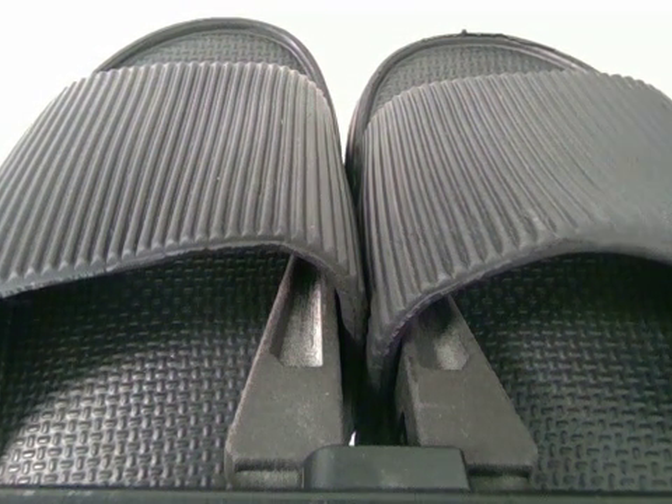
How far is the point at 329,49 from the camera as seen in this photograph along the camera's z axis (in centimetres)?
35.4

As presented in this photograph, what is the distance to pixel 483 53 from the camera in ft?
0.476

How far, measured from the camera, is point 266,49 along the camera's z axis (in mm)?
145

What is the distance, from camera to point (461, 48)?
0.484 feet

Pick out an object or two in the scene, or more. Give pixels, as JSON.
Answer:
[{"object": "black slippers", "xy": [185, 154]}]

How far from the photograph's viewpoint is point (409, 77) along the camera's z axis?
0.456 ft
